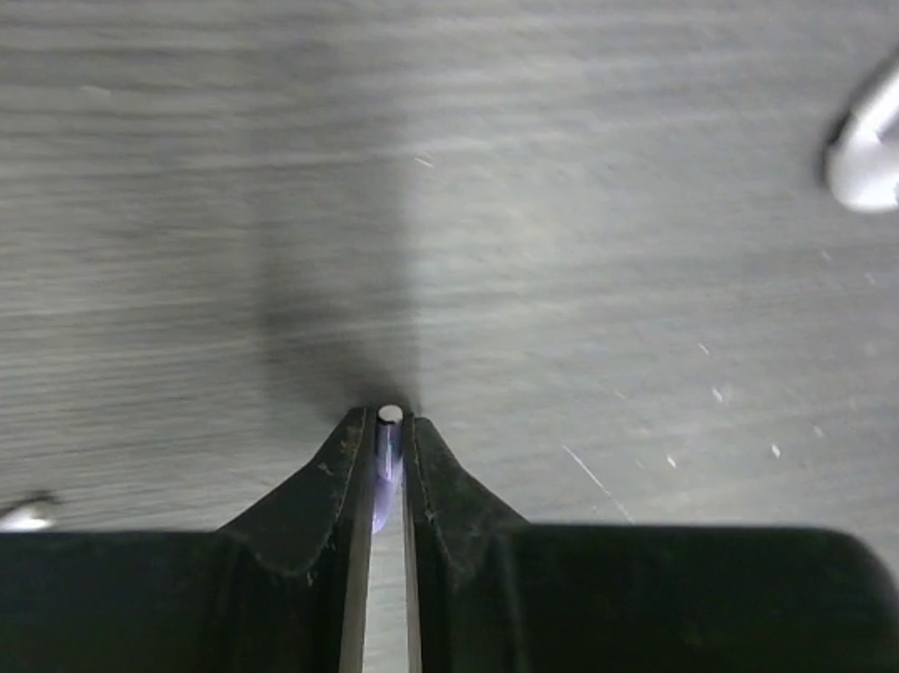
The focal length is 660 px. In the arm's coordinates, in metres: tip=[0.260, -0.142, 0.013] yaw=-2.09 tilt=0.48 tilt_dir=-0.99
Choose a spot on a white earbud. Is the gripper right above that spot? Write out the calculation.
White earbud: at (871, 174)
Going straight down, the gripper lands at: (384, 422)
Offset right in the image ≈ 0.101 m
Offset up in the image ≈ 0.055 m
Image right, in the arm's axes = (cos(yaw), sin(yaw)) = (cos(-2.09), sin(-2.09)) = (-0.496, -0.868)
Image up, in the arm's axes = (-sin(yaw), cos(yaw)) = (0.868, -0.496)
Move = offset right × image right + offset up × image up = 0.101 × (-0.496, -0.868) + 0.055 × (0.868, -0.496) = (-0.002, -0.115) m
Target = tip + move = (0.260, -0.142) + (-0.002, -0.115) = (0.258, -0.257) m
Length of the move = √((-0.002)² + (-0.115)²) = 0.115 m
Lined up (within 0.02 m)? 0.115 ≥ 0.02, so no
